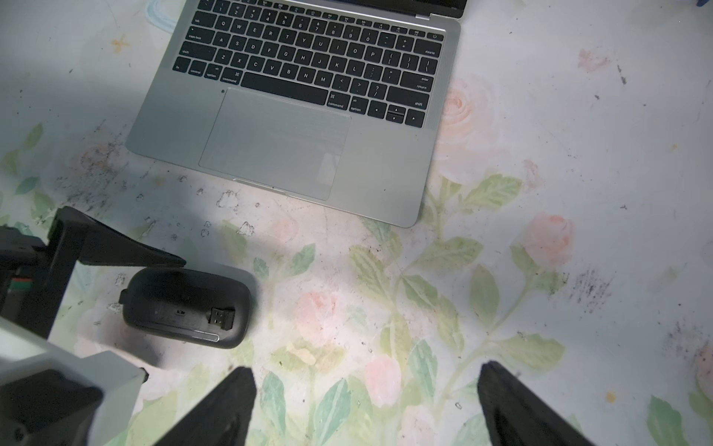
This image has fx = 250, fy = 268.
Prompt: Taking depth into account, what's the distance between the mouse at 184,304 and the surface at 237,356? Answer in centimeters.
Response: 6.4 cm or so.

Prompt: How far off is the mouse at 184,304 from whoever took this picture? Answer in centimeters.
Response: I'd estimate 21.4 cm.

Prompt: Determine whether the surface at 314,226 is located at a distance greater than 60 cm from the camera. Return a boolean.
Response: false

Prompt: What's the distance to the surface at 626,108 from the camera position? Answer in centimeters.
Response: The depth is 24.7 cm.

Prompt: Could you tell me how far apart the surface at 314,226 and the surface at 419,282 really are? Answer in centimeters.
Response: Around 11.2 cm.

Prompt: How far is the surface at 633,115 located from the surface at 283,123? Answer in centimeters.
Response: I get 34.9 cm.

